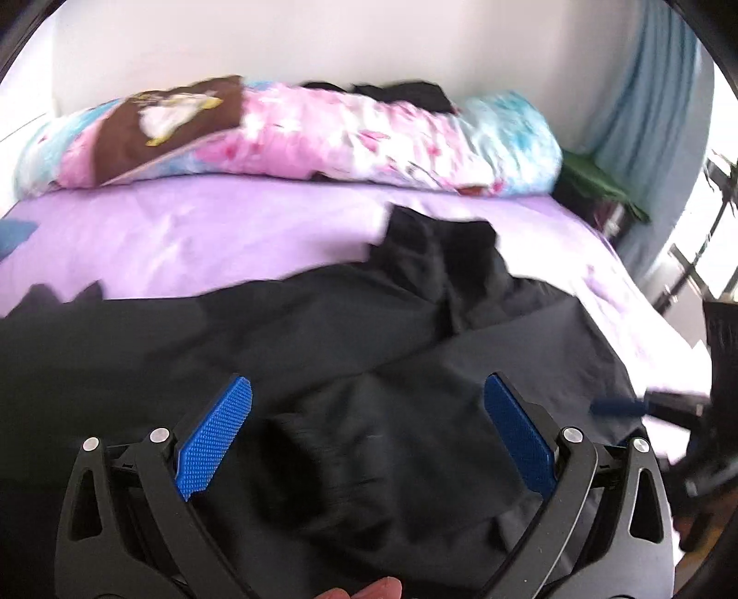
When you look at this photo, can you tell me which of the two, the point at (529,342) or the point at (161,103), is positioned farther away from the camera that took it?

the point at (161,103)

What's the range from the camera to the point at (390,317) (cm)? No need to be exact.

about 33 centimeters

what's the real distance the point at (390,317) to the point at (229,287)
Answer in cm. No need to be exact.

about 20 centimeters

How far from the camera would you say the point at (168,252) is (cm)? No need to be exact.

about 39 centimeters

I'm trying to figure out how much farther back the point at (445,79) is than the point at (229,287). Any idea (cm)? No need to be exact.

about 44 centimeters

